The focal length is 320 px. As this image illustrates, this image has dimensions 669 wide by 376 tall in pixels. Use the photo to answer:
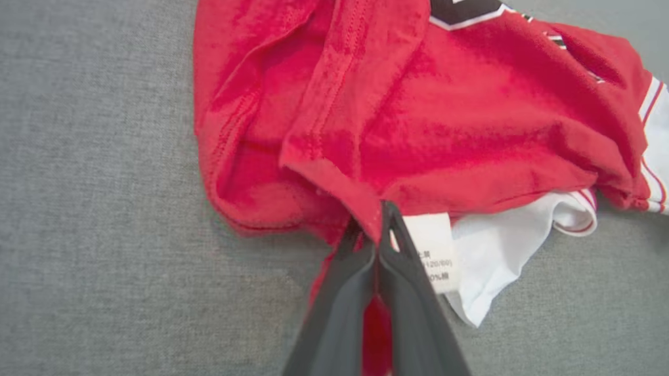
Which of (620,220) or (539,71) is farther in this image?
(620,220)

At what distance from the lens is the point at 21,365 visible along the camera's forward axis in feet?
0.384

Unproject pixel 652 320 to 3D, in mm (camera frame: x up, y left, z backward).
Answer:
(-95, -226, -196)

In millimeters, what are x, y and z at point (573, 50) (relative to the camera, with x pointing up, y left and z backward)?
(98, -169, -206)

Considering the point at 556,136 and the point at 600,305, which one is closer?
the point at 556,136

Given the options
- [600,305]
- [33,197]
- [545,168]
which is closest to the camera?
[33,197]

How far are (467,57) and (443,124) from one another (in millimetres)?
50

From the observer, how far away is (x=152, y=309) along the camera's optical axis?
13.1 centimetres

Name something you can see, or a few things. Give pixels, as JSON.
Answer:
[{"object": "white care label", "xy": [435, 252]}]

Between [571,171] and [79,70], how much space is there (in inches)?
9.69

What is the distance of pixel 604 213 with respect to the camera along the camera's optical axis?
0.206 m

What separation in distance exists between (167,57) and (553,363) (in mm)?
270

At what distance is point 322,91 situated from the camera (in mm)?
159

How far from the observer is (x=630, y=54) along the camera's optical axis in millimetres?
232

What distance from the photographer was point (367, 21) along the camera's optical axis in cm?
16.1

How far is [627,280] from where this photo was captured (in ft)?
0.643

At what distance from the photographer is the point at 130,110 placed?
0.500ft

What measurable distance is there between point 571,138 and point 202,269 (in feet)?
0.618
